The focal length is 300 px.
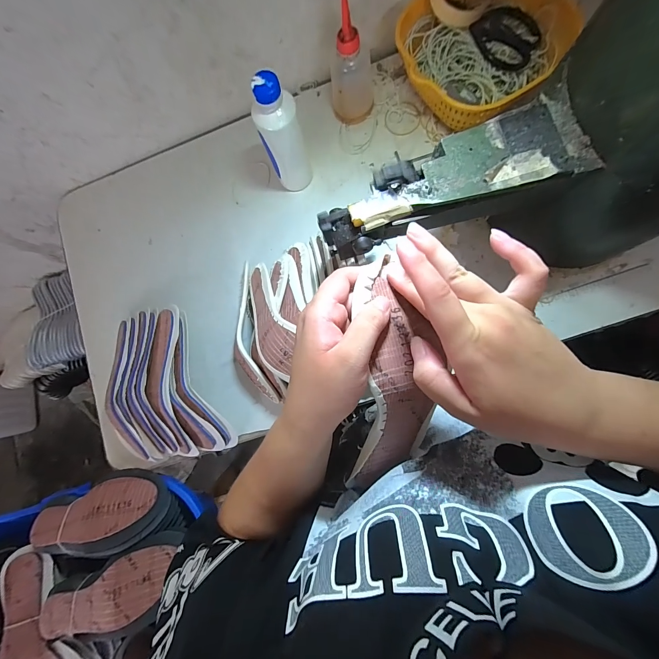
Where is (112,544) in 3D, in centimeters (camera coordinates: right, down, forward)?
(-32.1, 31.8, 45.1)

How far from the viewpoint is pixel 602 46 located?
242 millimetres

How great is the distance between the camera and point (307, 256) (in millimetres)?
419

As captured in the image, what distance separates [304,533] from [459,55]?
61.6cm

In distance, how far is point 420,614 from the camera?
0.164m

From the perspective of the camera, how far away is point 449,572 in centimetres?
18.3

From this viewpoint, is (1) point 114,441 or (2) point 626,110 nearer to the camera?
(2) point 626,110

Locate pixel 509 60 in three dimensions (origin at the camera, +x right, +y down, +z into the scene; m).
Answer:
(0.245, -0.366, 0.415)

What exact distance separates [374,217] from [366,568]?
0.919ft

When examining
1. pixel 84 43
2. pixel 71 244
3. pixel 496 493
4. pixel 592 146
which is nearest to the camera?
pixel 496 493

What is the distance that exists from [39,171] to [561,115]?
0.718 m

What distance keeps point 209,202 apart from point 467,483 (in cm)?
54.6

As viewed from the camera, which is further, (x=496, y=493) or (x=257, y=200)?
(x=257, y=200)

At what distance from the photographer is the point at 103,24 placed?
1.161ft

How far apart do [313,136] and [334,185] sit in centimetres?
8.8

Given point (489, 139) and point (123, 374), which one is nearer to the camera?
point (489, 139)

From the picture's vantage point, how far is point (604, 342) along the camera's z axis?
85.7cm

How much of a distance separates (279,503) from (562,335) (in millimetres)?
431

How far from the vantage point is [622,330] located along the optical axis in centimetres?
83.1

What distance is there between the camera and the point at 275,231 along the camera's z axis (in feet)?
1.666

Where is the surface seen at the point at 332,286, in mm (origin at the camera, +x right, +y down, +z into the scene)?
(2, -32, 230)

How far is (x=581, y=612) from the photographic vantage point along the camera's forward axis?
0.157m

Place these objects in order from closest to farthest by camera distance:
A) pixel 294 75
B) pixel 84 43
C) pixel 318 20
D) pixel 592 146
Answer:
pixel 592 146 → pixel 84 43 → pixel 318 20 → pixel 294 75
